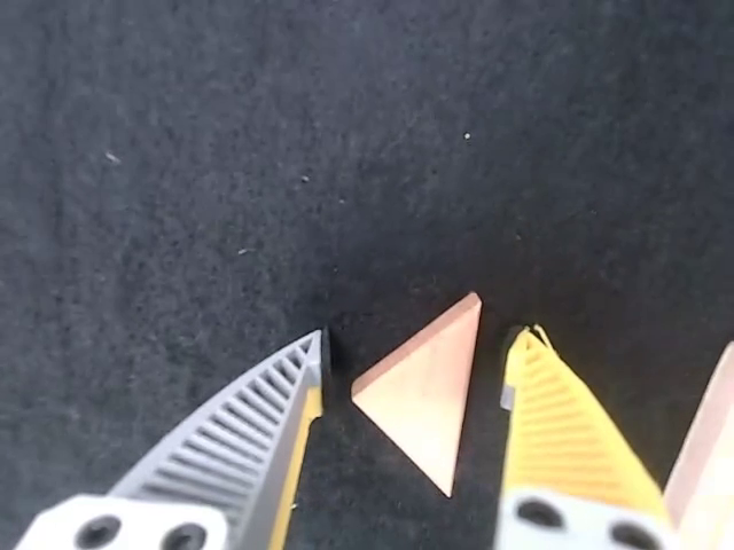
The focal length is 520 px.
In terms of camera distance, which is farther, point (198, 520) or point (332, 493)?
point (332, 493)

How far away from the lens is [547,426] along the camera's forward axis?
0.301 ft

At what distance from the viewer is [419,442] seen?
116mm

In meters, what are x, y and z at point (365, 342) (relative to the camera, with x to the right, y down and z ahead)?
(0.002, 0.016, 0.114)

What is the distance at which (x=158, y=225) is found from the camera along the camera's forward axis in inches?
4.14

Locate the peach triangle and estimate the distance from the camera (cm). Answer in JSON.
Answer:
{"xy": [423, 401], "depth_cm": 11.3}

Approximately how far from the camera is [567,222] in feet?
0.35

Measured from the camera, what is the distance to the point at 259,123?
100 millimetres

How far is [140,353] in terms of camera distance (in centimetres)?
11.3

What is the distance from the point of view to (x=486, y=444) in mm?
119

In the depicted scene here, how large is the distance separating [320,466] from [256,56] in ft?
0.29

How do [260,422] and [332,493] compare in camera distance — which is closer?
[260,422]

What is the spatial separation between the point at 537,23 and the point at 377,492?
0.339 ft

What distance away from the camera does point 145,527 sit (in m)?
0.07

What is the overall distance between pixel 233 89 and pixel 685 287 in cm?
10.1

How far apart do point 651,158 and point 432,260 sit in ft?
0.15

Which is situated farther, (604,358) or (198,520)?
(604,358)

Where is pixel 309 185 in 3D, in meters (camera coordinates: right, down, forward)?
(-0.009, -0.017, 0.103)
